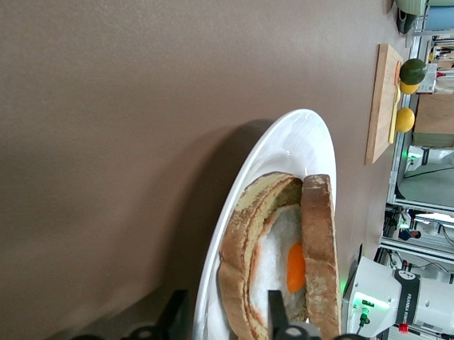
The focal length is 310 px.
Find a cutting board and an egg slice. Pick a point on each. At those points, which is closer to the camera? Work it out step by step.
Cutting board: at (384, 95), depth ≈ 63.7 cm
Egg slice: at (278, 270), depth ≈ 20.4 cm
Comparison: 20.4 < 63.7
Closer to the camera: egg slice
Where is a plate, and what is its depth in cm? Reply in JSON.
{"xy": [295, 146], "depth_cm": 22.9}
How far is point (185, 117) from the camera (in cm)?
15.1
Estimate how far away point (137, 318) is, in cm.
14.6
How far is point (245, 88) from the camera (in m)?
0.20
